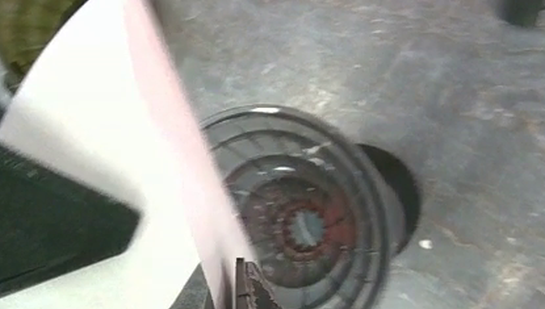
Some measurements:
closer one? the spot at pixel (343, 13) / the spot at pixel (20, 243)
spot at pixel (20, 243)
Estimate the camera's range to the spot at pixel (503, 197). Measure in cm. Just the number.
38.7
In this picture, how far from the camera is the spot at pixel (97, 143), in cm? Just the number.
15.2
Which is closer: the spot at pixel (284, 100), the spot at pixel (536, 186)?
spot at pixel (536, 186)
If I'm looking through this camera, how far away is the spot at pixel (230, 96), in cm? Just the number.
45.2
